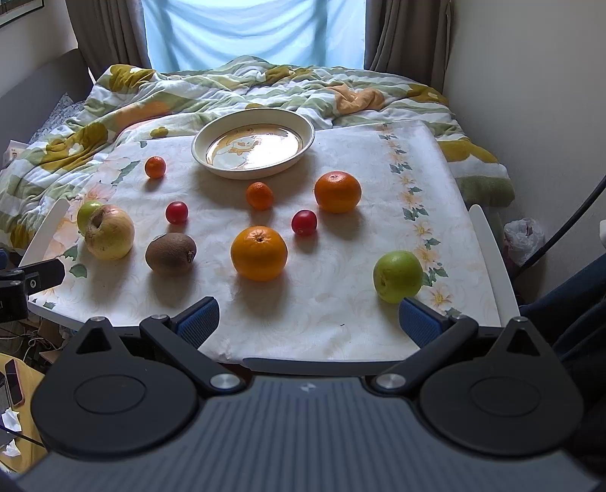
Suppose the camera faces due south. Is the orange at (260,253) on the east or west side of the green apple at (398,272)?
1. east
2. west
1

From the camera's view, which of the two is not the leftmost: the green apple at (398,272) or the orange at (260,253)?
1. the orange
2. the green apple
2

